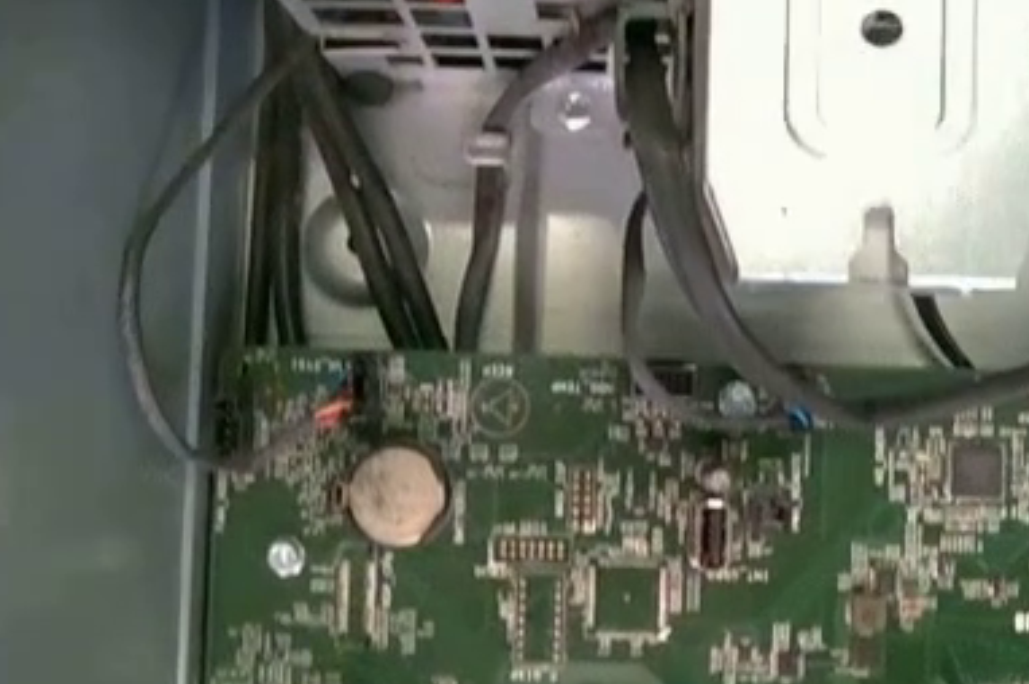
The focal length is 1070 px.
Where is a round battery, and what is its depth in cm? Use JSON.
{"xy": [400, 488], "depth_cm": 22.0}
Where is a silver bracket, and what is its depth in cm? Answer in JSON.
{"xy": [882, 44], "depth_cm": 14.9}
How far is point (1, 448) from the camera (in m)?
0.150
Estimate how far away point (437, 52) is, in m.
0.224
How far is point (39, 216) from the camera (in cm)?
15.9
